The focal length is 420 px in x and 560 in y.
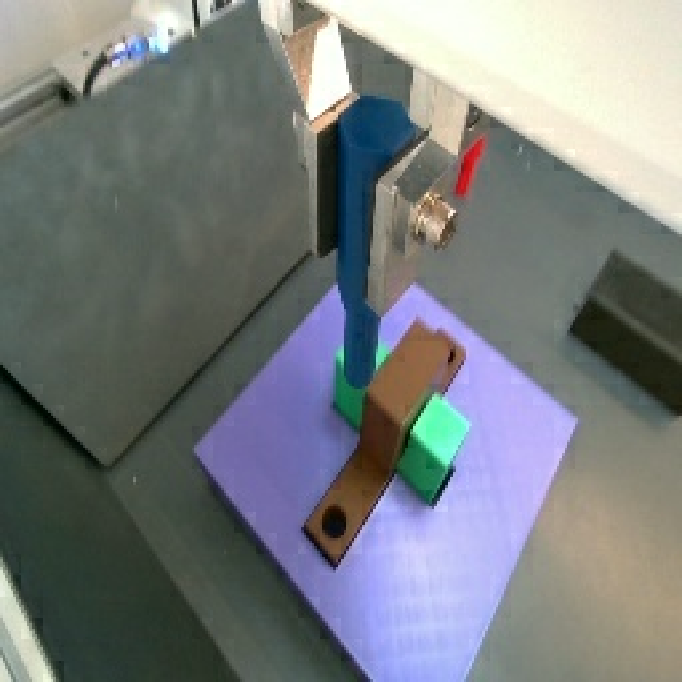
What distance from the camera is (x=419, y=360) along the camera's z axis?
11.08 inches

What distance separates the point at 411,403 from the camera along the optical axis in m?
0.27

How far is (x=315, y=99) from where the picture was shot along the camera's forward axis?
4.98 inches

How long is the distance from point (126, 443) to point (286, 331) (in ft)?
0.58

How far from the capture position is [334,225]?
0.15 meters

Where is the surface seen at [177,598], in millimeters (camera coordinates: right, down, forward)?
(-123, 151, 328)

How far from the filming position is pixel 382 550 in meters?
0.30

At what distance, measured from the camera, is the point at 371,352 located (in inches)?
7.44

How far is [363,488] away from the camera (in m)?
0.32

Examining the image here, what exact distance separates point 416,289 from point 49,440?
33.7 cm

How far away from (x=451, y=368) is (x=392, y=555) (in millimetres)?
130

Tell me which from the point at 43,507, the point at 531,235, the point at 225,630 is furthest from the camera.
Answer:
the point at 531,235

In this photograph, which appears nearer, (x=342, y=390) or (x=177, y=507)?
(x=342, y=390)

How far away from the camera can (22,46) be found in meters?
0.70

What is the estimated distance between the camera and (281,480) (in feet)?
1.07

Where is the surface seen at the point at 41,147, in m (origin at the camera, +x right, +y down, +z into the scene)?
(-0.238, -0.120, 0.337)

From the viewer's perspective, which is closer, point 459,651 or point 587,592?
point 459,651

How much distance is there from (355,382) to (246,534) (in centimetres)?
21.1

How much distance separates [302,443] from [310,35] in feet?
0.84

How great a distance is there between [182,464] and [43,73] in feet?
1.99

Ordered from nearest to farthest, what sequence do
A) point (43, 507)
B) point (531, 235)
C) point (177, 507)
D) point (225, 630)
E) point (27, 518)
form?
point (27, 518)
point (43, 507)
point (225, 630)
point (177, 507)
point (531, 235)

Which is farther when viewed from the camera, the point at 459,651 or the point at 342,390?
the point at 342,390

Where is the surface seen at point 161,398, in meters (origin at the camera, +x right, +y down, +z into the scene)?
(-0.166, 0.039, 0.401)
